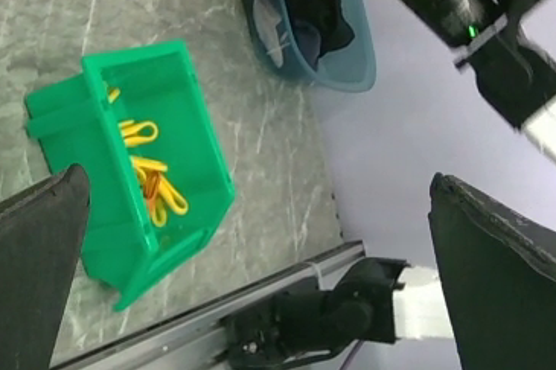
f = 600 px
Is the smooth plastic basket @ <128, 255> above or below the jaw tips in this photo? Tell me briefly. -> The smooth plastic basket @ <128, 255> appears below the jaw tips in the photo.
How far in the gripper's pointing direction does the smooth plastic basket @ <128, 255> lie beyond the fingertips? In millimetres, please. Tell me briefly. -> To be level with the smooth plastic basket @ <128, 255>, the gripper must still advance 108 millimeters.
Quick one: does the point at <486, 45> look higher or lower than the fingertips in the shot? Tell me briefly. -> In the shot, the point at <486, 45> appears higher than the fingertips.
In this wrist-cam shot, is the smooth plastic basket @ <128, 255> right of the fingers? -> No
